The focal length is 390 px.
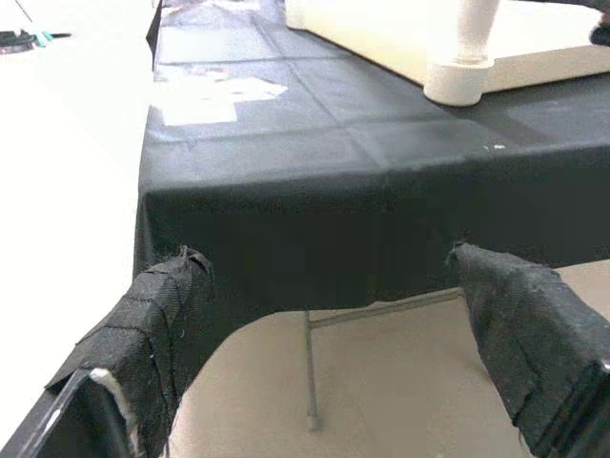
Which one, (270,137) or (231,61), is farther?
(231,61)

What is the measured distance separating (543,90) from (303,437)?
29.29 inches

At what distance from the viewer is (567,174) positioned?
0.277 metres

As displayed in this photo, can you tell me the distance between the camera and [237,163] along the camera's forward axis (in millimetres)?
258

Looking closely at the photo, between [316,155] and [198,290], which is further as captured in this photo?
[316,155]

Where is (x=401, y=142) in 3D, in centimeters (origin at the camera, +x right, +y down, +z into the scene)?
(7.1, -6.4, 28.9)

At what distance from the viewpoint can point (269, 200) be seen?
24.5 centimetres

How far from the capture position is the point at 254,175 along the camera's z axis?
24.8 centimetres

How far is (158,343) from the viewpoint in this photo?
0.071 meters

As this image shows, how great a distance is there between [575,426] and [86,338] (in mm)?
85

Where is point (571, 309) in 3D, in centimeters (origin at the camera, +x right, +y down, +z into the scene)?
(4.6, 1.4, 6.6)

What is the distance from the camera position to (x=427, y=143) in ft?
0.942

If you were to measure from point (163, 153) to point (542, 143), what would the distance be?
0.274 metres

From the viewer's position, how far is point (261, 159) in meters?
0.262

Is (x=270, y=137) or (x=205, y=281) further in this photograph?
(x=270, y=137)

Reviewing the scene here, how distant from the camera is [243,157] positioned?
0.865 feet

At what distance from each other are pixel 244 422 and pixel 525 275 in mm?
859

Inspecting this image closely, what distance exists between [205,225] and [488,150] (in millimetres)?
204

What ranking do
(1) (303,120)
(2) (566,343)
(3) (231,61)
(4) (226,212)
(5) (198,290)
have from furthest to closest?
1. (3) (231,61)
2. (1) (303,120)
3. (4) (226,212)
4. (5) (198,290)
5. (2) (566,343)

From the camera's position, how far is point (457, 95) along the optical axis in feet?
1.114

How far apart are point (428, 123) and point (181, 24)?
0.454 m

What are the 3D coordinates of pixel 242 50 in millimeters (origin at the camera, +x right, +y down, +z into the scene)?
(-80, -221, 479)

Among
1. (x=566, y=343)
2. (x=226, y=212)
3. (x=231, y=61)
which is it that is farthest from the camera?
(x=231, y=61)
